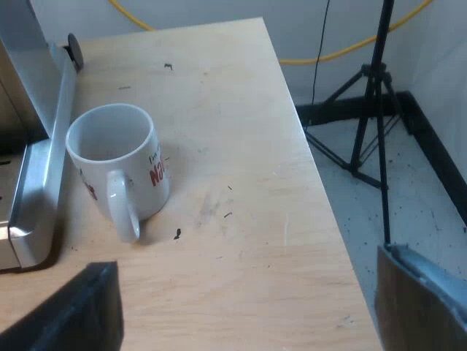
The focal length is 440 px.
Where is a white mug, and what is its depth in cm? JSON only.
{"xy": [120, 164], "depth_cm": 40.3}
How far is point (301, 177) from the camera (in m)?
0.503
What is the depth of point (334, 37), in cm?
120.7
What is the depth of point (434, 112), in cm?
149.3
